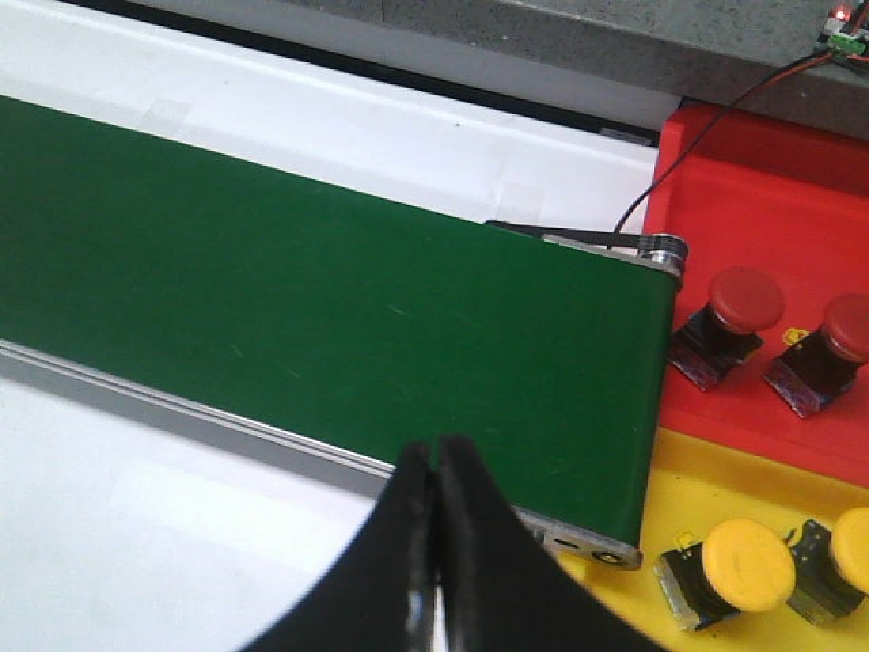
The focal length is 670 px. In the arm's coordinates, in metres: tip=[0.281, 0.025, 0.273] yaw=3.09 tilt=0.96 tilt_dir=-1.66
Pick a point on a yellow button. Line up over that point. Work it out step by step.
Yellow button: pixel (750, 571)
Going straight down, the gripper lands: below the image
Offset right in the image ≈ 0.135 m
Offset up in the image ≈ 0.028 m
Image right, in the arm's axes = (cos(yaw), sin(yaw)) = (cos(3.09), sin(3.09)) = (-0.999, 0.052)
Image up, in the arm's axes = (-sin(yaw), cos(yaw)) = (-0.052, -0.999)
Move = offset right × image right + offset up × image up = 0.135 × (-0.999, 0.052) + 0.028 × (-0.052, -0.999) = (-0.136, -0.021) m
New position = tip + move = (0.281, 0.025) + (-0.136, -0.021) = (0.145, 0.004) m
Length of the move = √((-0.136)² + (-0.021)²) = 0.138 m
Lined up before the move (within 0.02 m)? 0.138 ≥ 0.02, so no
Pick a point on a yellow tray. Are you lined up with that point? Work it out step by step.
Yellow tray: pixel (704, 482)
Going straight down, the gripper lands: below the image
Offset right in the image ≈ 0.156 m
Offset up in the image ≈ 0.090 m
Image right, in the arm's axes = (cos(yaw), sin(yaw)) = (cos(3.09), sin(3.09)) = (-0.999, 0.052)
Image up, in the arm's axes = (-sin(yaw), cos(yaw)) = (-0.052, -0.999)
Move = offset right × image right + offset up × image up = 0.156 × (-0.999, 0.052) + 0.090 × (-0.052, -0.999) = (-0.161, -0.082) m
New position = tip + move = (0.281, 0.025) + (-0.161, -0.082) = (0.120, -0.057) m
Length of the move = √((-0.161)² + (-0.082)²) = 0.181 m
Lined up (within 0.02 m)? 0.181 ≥ 0.02, so no
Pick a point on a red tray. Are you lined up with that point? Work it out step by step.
Red tray: pixel (770, 197)
Going straight down, the gripper lands: below the image
Offset right in the image ≈ 0.248 m
Offset up in the image ≈ 0.294 m
Image right, in the arm's axes = (cos(yaw), sin(yaw)) = (cos(3.09), sin(3.09)) = (-0.999, 0.052)
Image up, in the arm's axes = (-sin(yaw), cos(yaw)) = (-0.052, -0.999)
Move = offset right × image right + offset up × image up = 0.248 × (-0.999, 0.052) + 0.294 × (-0.052, -0.999) = (-0.263, -0.281) m
New position = tip + move = (0.281, 0.025) + (-0.263, -0.281) = (0.018, -0.256) m
Length of the move = √((-0.263)² + (-0.281)²) = 0.385 m
Lined up (within 0.02 m)? 0.385 ≥ 0.02, so no
